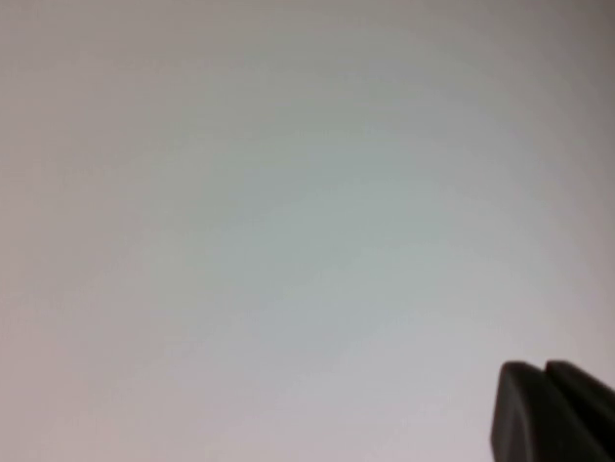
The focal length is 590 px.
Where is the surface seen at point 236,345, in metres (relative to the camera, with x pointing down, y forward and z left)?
(0.106, 0.546, 0.066)

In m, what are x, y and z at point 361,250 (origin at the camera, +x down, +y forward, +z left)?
(0.019, 0.576, -0.053)

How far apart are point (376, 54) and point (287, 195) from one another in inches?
6.40

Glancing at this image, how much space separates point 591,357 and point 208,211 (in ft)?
1.41

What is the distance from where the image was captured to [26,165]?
1.680 feet

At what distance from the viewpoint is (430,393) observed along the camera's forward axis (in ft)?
1.92

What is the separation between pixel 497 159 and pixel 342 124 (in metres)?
0.17

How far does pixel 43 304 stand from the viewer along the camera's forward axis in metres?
0.51

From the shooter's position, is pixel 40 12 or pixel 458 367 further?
pixel 458 367

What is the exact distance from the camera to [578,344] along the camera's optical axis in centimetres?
62.7

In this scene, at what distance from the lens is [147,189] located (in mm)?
534

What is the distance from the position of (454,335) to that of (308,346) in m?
0.15

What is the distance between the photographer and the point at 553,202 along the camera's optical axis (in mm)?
623

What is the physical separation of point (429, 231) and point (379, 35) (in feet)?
0.64

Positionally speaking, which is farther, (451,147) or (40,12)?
(451,147)

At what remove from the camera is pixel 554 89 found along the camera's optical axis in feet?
2.04

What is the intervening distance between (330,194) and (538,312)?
9.92 inches

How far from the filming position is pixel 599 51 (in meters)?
0.63

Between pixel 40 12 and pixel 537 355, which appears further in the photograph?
pixel 537 355

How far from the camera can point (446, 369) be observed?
1.939 ft

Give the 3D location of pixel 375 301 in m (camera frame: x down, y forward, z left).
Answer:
(0.069, 0.578, -0.066)
